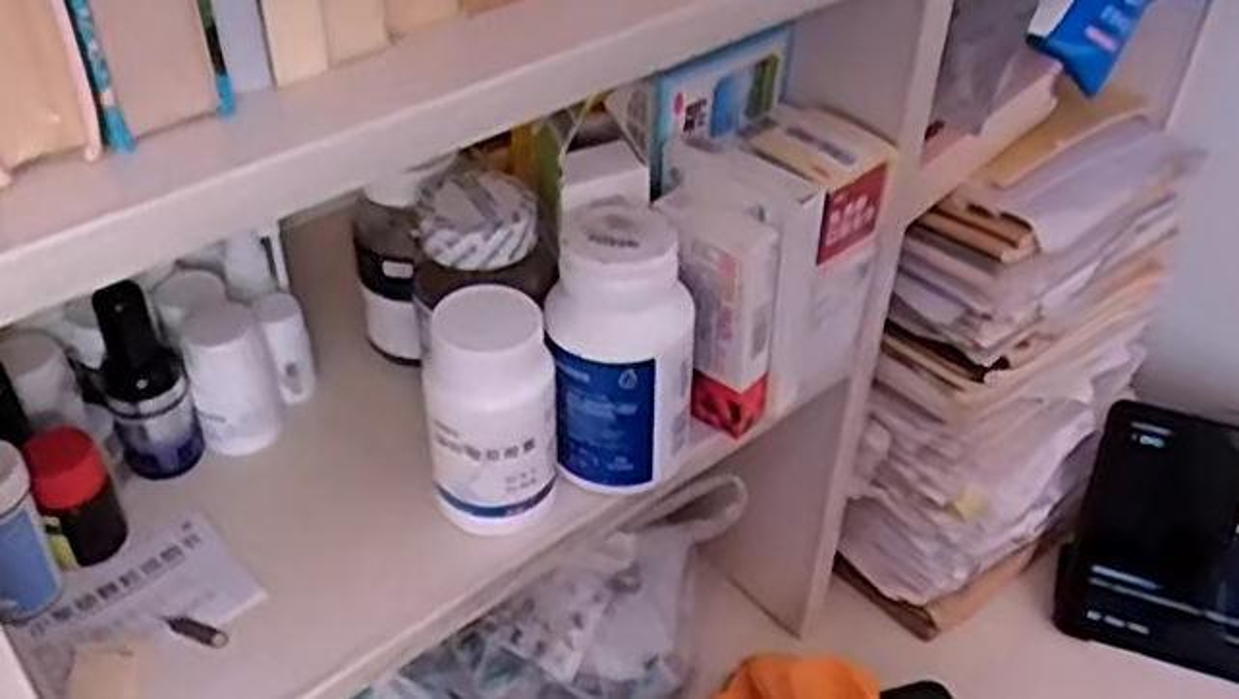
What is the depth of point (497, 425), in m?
0.451
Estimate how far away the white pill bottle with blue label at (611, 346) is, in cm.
48.9
